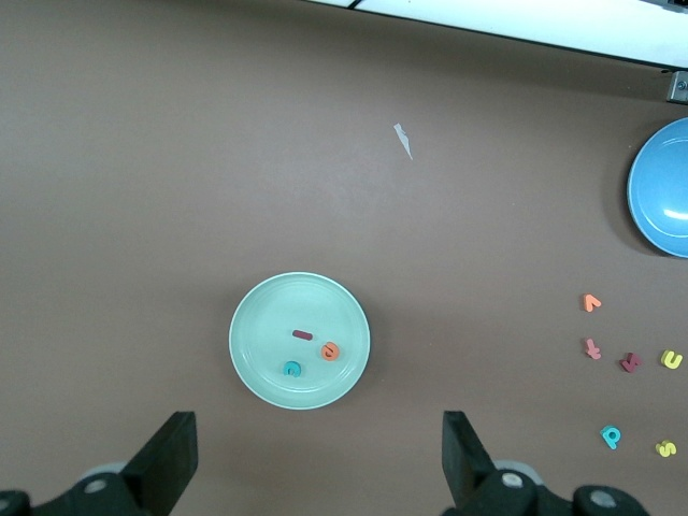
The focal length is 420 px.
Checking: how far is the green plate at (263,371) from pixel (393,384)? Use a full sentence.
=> The green plate at (263,371) and pixel (393,384) sit about 19.2 cm from each other.
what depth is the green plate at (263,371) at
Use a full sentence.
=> The green plate at (263,371) sits 60.4 cm from the camera.
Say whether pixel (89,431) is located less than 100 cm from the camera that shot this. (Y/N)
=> Y
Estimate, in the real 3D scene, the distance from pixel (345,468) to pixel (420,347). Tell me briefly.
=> Straight-line distance, pixel (345,468) to pixel (420,347): 21.5 cm.
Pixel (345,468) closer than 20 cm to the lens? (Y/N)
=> N
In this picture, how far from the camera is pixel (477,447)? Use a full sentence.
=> From the viewpoint of this photo, pixel (477,447) is 12.2 cm away.
